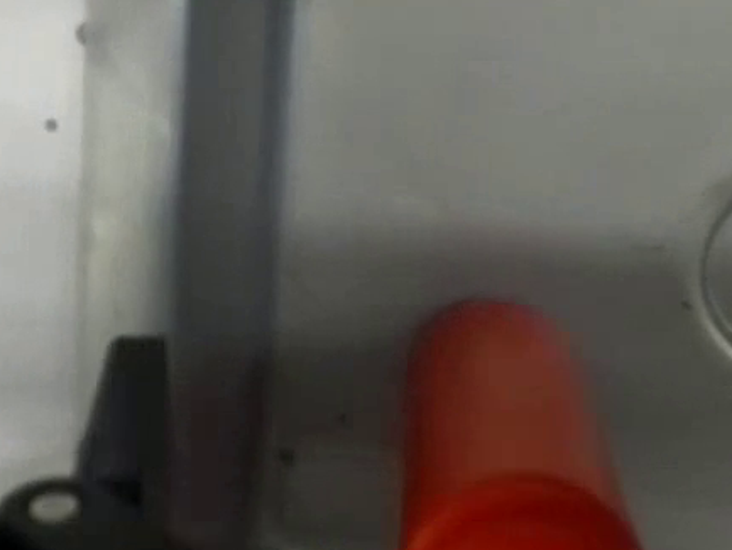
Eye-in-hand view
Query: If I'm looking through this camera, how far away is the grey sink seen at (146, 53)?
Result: Close to 0.178 meters.
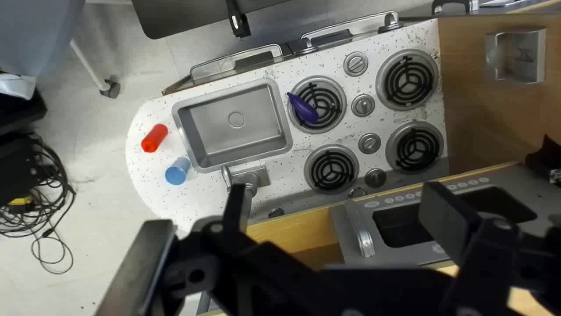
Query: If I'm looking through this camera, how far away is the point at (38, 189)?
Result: Close to 1.449 meters.
